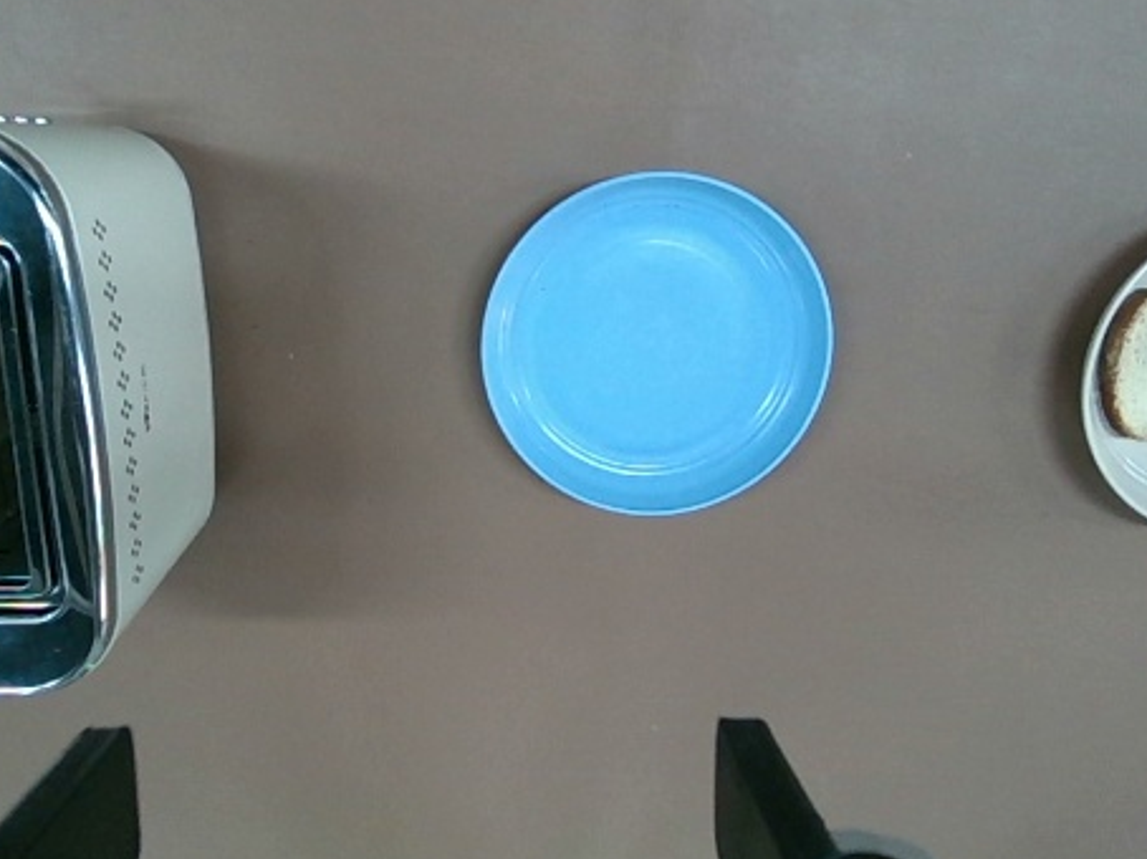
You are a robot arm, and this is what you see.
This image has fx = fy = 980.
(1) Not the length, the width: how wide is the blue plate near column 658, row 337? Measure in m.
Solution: About 0.198 m across.
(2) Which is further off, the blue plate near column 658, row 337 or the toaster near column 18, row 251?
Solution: Farther: the blue plate
